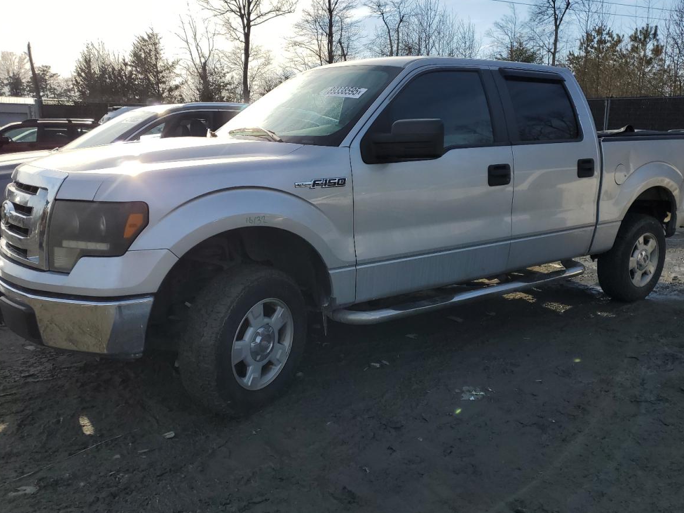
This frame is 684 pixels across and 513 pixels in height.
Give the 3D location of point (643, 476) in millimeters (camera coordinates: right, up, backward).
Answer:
(1422, -1038, -2795)

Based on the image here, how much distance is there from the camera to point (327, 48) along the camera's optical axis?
111 feet

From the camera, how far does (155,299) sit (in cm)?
299

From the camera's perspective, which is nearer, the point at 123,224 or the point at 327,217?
the point at 123,224

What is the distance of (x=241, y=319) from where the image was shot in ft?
10.3

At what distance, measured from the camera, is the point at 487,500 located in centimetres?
262

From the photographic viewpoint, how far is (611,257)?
539cm

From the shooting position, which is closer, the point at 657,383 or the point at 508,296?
the point at 657,383

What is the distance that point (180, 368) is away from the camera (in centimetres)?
310

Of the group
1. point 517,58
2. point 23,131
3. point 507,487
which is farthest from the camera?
point 517,58

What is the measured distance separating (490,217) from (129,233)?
2.48 m

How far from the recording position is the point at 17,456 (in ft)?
9.66

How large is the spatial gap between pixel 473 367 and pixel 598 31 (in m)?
34.9

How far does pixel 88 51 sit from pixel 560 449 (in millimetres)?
46988

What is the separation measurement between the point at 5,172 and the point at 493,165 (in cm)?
448

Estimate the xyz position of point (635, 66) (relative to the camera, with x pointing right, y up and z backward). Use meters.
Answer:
(16.59, 10.75, -33.30)

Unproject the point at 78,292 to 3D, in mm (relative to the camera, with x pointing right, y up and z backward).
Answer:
(-1237, -167, -2804)

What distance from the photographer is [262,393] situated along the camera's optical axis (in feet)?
10.9

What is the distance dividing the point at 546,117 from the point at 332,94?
6.00 feet

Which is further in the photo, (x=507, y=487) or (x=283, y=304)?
(x=283, y=304)

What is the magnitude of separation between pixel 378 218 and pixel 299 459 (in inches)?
57.9

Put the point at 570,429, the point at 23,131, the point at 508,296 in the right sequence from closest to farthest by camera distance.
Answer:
the point at 570,429 → the point at 508,296 → the point at 23,131

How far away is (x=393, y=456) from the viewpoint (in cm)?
297
